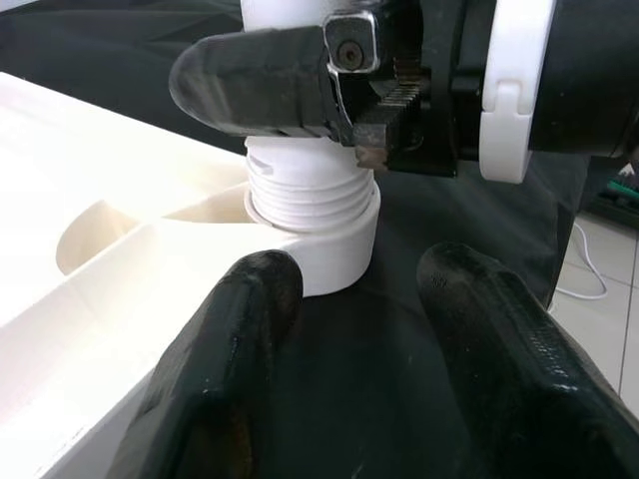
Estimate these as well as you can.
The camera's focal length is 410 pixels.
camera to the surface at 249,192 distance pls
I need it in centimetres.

15.5

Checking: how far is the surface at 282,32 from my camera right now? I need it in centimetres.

10.5

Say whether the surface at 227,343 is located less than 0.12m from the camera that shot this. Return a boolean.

True

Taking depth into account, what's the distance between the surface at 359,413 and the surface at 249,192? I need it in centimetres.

9.0

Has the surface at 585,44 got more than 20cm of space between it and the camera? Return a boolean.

False

